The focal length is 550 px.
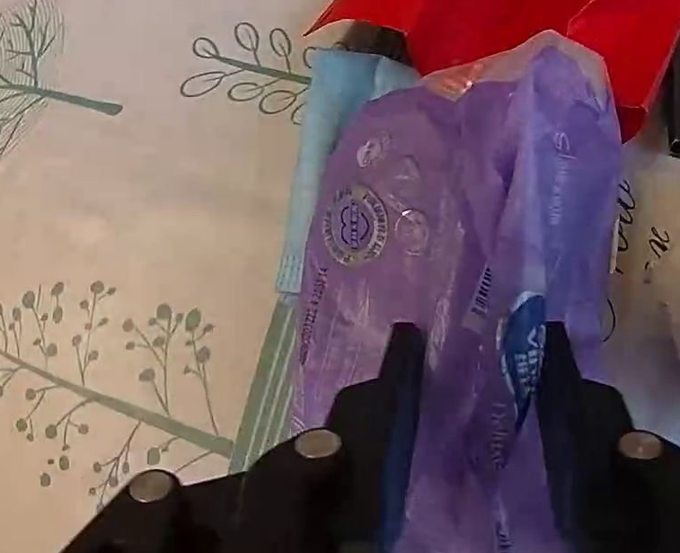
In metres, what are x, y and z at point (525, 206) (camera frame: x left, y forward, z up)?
(-0.035, 0.101, 0.013)

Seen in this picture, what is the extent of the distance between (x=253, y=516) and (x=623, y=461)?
53 mm

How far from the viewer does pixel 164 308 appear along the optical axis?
0.180 m

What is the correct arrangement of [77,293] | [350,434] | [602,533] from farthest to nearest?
[77,293], [350,434], [602,533]

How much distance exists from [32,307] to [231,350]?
83 millimetres

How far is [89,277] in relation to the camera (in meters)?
0.185

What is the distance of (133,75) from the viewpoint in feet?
0.658

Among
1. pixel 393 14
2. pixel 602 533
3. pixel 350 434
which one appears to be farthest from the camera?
pixel 393 14

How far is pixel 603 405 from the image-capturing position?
3.33 inches

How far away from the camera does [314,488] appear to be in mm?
75

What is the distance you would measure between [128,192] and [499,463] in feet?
0.504

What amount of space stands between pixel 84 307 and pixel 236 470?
0.250 ft

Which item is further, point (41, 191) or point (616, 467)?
point (41, 191)

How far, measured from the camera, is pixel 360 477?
80 millimetres

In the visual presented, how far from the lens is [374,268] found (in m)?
0.130

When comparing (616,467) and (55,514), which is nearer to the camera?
(616,467)

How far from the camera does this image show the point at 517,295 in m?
0.100

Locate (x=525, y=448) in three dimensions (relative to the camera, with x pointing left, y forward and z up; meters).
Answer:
(-0.034, 0.099, -0.034)

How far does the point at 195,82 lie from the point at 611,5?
0.152m

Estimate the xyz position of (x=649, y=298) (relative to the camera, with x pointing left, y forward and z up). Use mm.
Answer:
(-100, 161, -9)

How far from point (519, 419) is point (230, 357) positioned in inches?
4.00

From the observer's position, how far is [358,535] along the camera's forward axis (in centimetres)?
7.2

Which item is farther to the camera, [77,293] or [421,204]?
[77,293]
